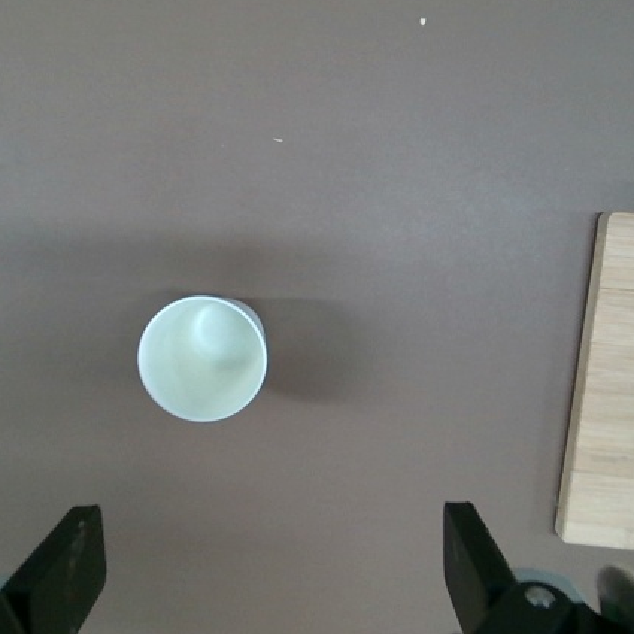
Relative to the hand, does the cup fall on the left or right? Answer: left
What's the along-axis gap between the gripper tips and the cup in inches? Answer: 10.5
